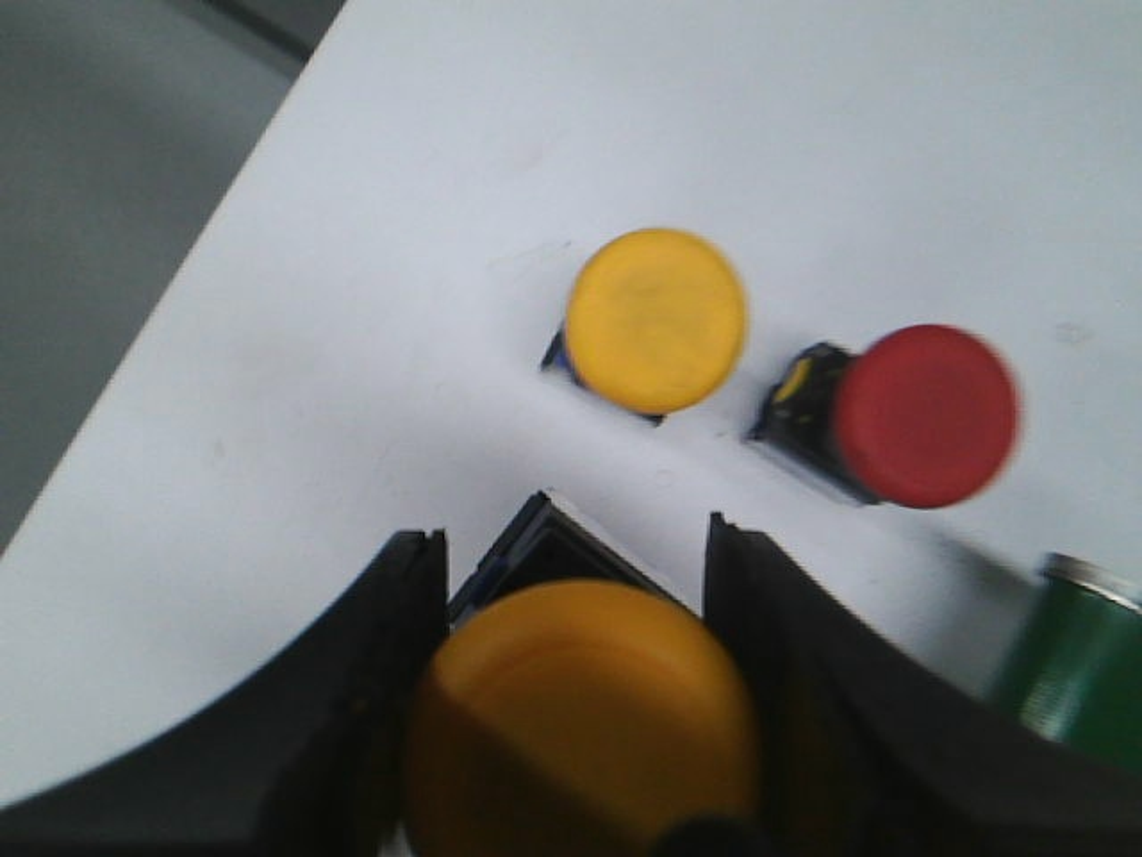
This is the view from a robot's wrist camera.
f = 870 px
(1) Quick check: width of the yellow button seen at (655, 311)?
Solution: 3.6 cm
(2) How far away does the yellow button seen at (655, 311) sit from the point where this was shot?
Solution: 17.4 cm
